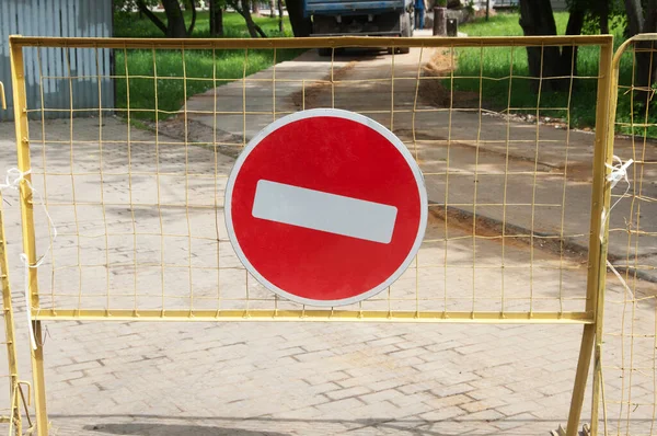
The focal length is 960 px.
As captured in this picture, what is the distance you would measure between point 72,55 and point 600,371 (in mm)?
13642

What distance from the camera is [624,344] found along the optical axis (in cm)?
609

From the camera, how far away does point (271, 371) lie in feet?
18.6

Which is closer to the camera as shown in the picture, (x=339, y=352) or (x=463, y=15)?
(x=339, y=352)

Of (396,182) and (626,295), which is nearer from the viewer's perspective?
(396,182)

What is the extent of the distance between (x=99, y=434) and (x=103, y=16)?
12934 mm

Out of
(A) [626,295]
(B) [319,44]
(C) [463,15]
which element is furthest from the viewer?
(C) [463,15]

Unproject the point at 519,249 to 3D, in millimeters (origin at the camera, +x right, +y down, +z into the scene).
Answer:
(1707, 279, 8555)

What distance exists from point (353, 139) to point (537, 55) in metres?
15.2

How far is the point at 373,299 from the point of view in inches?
254

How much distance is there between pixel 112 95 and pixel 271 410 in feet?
42.8

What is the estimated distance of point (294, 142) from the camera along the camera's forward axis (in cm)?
432

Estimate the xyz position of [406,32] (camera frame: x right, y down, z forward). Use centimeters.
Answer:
(234, -555, 2864)

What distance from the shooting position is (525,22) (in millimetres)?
19234

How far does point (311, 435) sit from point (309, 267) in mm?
940

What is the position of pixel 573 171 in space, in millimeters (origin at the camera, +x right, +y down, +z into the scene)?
(3038, -578, 11891)

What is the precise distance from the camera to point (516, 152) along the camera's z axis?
1312cm

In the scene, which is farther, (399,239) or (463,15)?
(463,15)

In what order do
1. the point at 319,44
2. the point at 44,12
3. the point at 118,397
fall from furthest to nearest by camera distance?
the point at 44,12 → the point at 118,397 → the point at 319,44

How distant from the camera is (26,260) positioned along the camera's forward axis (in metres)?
4.39

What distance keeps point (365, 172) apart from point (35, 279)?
5.34 feet

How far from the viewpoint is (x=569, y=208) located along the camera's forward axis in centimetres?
987

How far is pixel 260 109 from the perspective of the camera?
17469 millimetres
